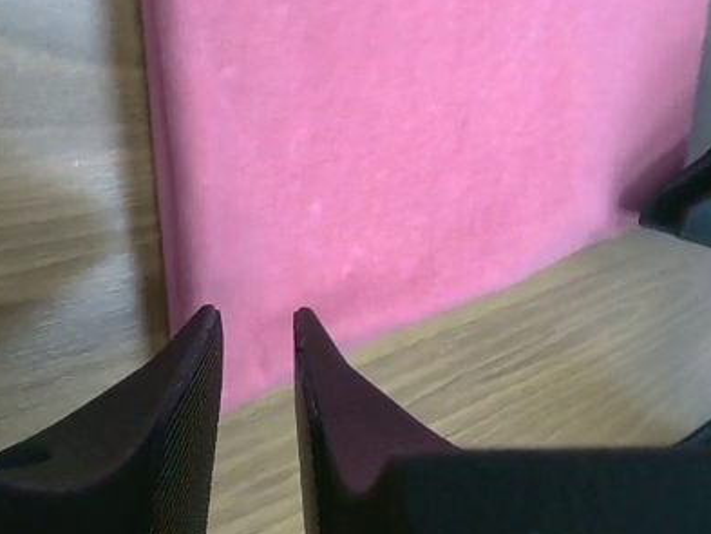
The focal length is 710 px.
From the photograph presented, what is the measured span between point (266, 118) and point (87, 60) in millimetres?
49

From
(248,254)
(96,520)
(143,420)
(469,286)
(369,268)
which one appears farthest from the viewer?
(469,286)

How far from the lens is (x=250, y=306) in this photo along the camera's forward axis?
0.633 feet

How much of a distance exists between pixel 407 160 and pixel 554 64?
0.260ft

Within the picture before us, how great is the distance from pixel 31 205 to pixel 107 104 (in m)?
0.028

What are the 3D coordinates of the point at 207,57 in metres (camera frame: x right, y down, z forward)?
(-0.035, -0.050, 0.164)

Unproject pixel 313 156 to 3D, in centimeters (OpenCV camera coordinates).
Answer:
(-1.2, -3.1, 19.6)

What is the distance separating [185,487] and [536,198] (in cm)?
20.8

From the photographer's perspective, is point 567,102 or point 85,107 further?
point 567,102

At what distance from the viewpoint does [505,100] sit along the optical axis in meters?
0.248

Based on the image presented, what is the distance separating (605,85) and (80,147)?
0.213 meters

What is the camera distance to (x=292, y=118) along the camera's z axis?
18.7 cm

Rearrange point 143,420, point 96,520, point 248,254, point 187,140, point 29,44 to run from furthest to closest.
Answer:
point 248,254
point 187,140
point 29,44
point 143,420
point 96,520

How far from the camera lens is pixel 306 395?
0.098 metres

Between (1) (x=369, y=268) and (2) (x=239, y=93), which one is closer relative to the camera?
(2) (x=239, y=93)

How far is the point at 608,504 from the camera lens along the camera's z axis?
3.4 cm

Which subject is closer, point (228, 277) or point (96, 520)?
point (96, 520)

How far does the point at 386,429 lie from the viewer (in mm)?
85

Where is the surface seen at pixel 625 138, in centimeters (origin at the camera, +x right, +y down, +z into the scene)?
(11.2, -5.4, 30.5)

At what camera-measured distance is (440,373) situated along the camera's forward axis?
0.897 feet

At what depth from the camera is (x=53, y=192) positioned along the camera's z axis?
5.90 inches

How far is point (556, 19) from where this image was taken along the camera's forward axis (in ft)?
0.841
